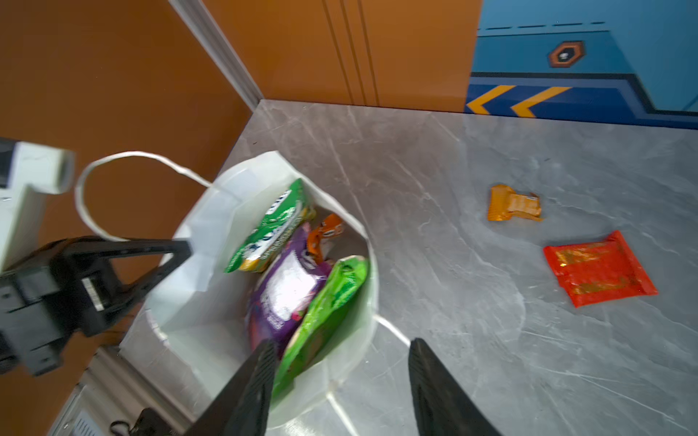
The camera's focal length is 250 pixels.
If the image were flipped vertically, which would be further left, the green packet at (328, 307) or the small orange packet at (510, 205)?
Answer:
the green packet
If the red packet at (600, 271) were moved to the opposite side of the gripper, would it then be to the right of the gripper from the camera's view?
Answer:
no
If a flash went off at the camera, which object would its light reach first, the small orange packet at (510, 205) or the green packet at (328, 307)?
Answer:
the green packet
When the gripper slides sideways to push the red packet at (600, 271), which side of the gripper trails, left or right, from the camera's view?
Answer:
left
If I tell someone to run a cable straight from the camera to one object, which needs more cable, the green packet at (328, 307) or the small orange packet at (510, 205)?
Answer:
the small orange packet
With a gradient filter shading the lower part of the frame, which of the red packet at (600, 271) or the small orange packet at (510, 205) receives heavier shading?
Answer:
the red packet
